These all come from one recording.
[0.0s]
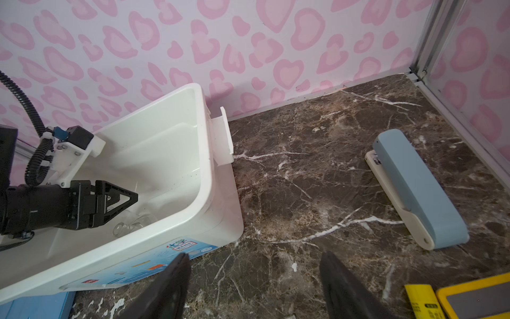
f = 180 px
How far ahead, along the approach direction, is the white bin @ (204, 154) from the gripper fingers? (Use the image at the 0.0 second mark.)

12.6 centimeters

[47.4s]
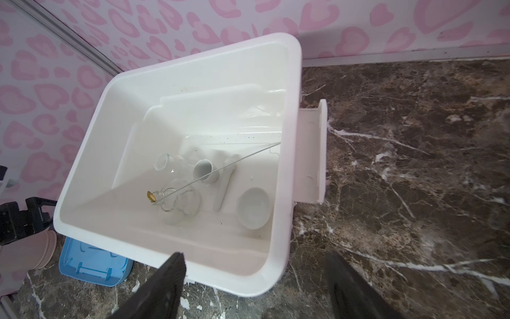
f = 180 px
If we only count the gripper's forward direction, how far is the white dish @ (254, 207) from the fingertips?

17.2 centimeters

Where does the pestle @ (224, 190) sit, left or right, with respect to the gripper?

Left

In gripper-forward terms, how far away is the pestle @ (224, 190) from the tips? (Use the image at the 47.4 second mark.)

22.5 centimeters

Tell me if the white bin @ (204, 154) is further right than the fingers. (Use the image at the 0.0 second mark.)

Nope

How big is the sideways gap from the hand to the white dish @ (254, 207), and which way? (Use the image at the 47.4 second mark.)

Right 0.4 centimeters

